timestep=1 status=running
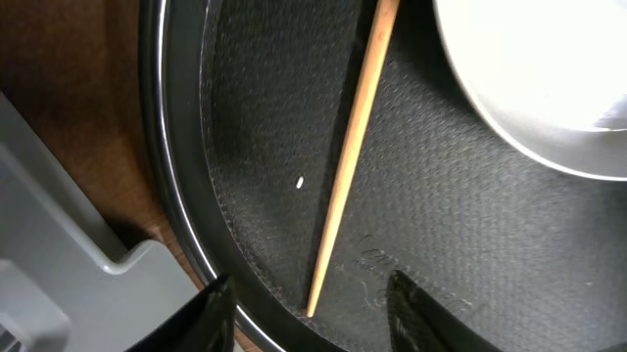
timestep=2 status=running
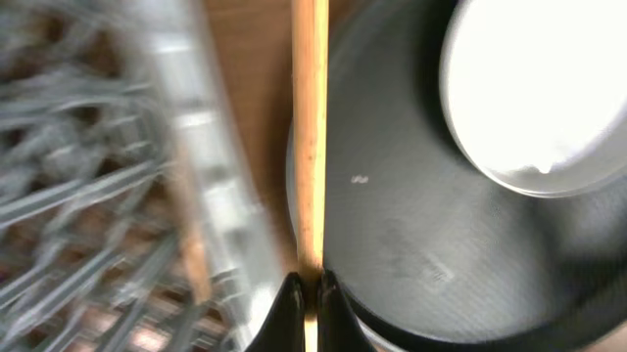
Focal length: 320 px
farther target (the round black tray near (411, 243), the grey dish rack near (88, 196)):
round black tray
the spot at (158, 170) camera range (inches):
9
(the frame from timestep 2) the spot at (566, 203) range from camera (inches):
11
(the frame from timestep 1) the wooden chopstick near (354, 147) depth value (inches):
6
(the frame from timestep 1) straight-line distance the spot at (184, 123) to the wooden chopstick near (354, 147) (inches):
3
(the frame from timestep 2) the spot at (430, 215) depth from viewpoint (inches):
10
